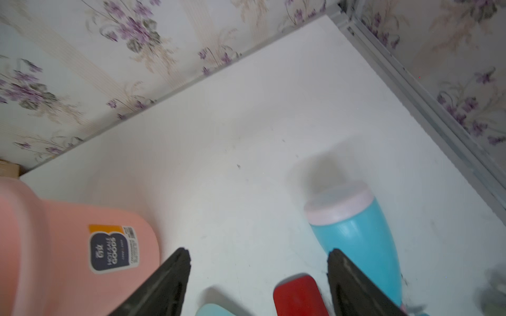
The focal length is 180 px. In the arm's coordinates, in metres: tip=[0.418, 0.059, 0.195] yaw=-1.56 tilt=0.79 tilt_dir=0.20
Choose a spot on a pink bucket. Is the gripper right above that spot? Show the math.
Pink bucket: pixel (79, 256)
Where the gripper would land: (278, 231)
Offset right in the image: about -0.186 m
Offset up in the image: about -0.016 m
Image right, in the arm's axes = (cos(yaw), sin(yaw)) = (cos(-1.56), sin(-1.56)) = (0.011, -1.000)
Image up, in the arm's axes = (-sin(yaw), cos(yaw)) = (1.000, 0.011)
Move = offset right * image right + offset up * image up = -0.186 * (0.011, -1.000) + (-0.016) * (1.000, 0.011) = (-0.018, 0.186) m
Target = tip + move = (0.418, 0.059) + (-0.018, 0.186) = (0.400, 0.245) m
Distance to move = sqrt((-0.018)^2 + 0.186^2) = 0.187 m
Lined up (within 0.02 m)? 0.187 >= 0.02, so no
